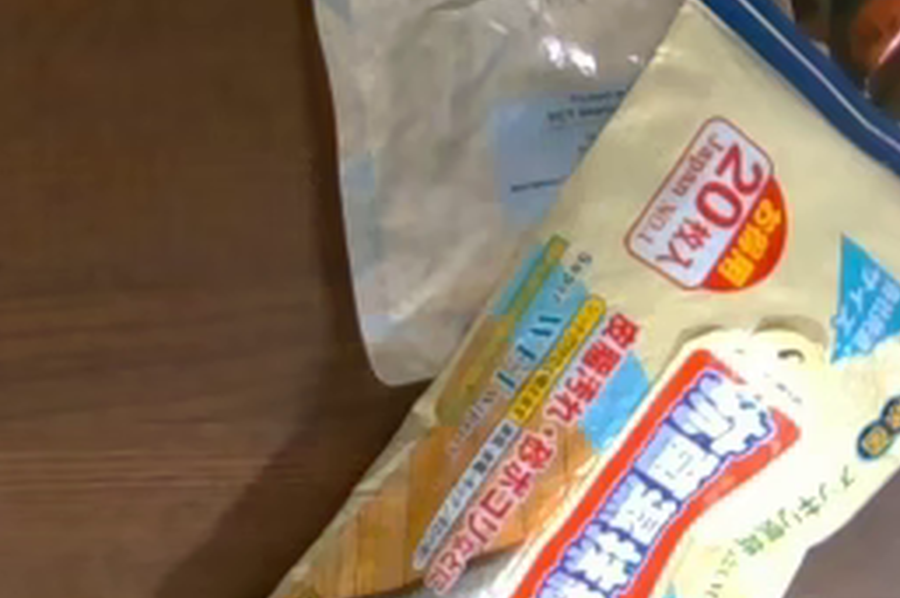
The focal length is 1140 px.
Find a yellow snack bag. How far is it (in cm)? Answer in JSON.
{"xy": [782, 288], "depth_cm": 27.4}
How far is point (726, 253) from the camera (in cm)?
27.1
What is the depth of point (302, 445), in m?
0.314
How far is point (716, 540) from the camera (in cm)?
29.3
